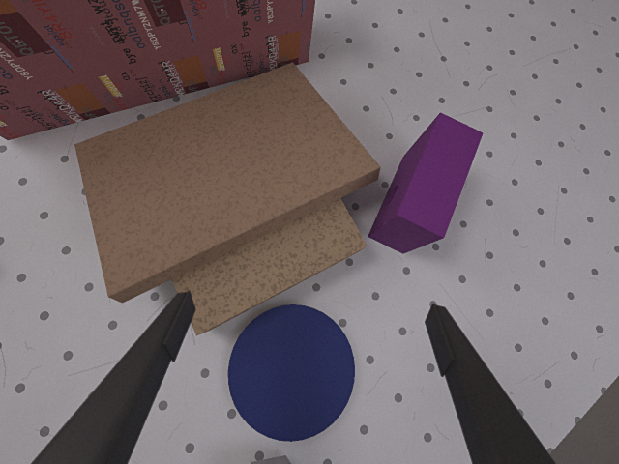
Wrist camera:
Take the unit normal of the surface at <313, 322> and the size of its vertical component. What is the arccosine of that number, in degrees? 0
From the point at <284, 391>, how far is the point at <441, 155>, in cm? 18.4
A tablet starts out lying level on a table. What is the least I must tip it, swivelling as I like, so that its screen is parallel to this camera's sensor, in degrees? 14
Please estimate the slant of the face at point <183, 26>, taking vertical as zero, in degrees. 0
